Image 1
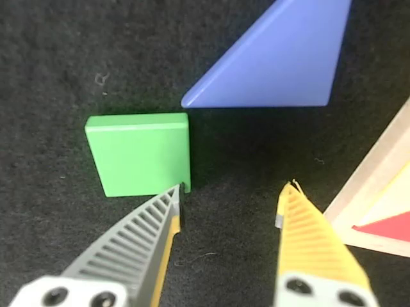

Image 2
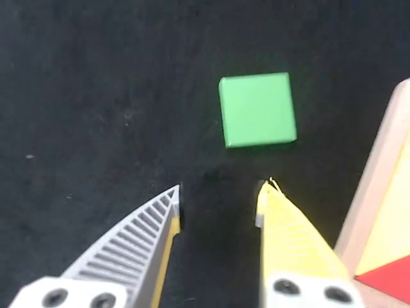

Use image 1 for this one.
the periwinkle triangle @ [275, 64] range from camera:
8.8 cm.
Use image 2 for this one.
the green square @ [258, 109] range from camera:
14.5 cm.
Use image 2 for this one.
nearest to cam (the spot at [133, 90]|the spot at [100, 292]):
The spot at [100, 292].
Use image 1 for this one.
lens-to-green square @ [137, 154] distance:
10.8 cm.
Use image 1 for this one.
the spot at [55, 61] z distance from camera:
9.6 cm.
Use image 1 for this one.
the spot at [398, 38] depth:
9.0 cm.
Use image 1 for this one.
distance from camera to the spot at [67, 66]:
9.7 cm.
